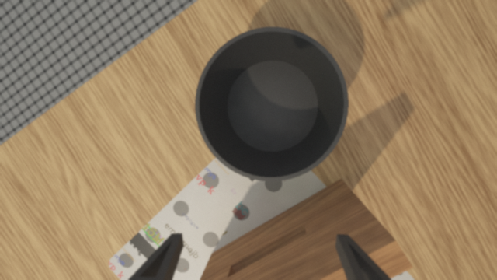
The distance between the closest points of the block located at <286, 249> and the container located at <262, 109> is 1.9in.
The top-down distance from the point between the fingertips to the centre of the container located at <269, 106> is 2.1in.
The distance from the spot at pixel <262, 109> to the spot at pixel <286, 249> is 5.8in.
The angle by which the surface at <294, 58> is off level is 81°.
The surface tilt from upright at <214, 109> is 6°.
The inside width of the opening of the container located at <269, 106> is 4.6in.
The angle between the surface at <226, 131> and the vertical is 9°.
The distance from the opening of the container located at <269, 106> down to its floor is 3.3in.
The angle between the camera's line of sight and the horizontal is 80°.
